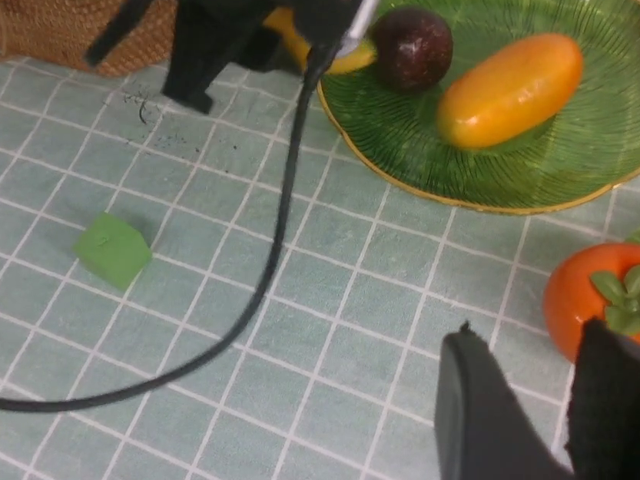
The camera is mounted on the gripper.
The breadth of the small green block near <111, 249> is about 1.9 inches.
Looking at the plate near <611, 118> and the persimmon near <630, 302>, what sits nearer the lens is the persimmon.
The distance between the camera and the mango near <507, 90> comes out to 18.2 inches.
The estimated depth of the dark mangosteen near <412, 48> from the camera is 19.6 inches.
